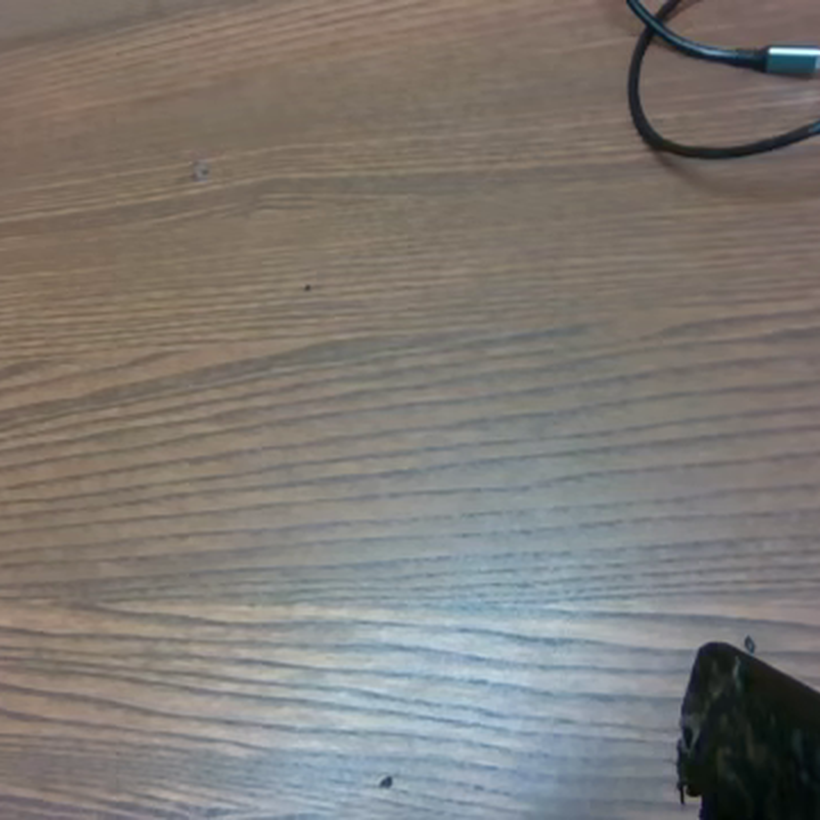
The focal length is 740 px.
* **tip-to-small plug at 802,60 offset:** Right by 22.5 centimeters, then up by 7.6 centimeters, then forward by 31.7 centimeters.
